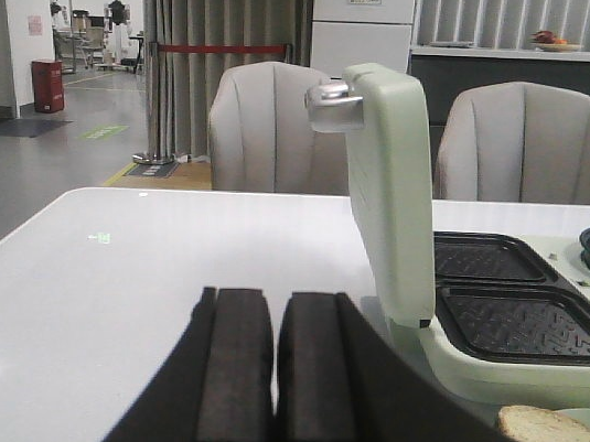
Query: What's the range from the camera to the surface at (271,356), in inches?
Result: It's 3.8 in away.
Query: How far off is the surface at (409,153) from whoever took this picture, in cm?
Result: Maybe 32.5 cm.
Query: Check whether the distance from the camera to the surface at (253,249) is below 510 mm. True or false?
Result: False
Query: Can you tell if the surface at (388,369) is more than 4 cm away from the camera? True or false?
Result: True
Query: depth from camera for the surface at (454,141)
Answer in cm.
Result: It's 131.6 cm away.
